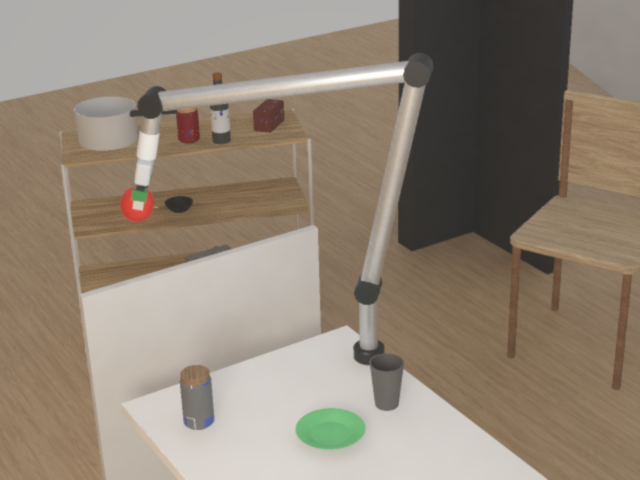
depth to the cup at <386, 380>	2.60 m
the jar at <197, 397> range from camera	2.56 m
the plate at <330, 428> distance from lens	2.59 m
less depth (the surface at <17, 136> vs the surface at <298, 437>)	the surface at <298, 437>
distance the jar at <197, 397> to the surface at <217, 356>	0.43 m
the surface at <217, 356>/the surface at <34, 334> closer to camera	the surface at <217, 356>
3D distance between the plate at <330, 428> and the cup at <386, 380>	0.16 m
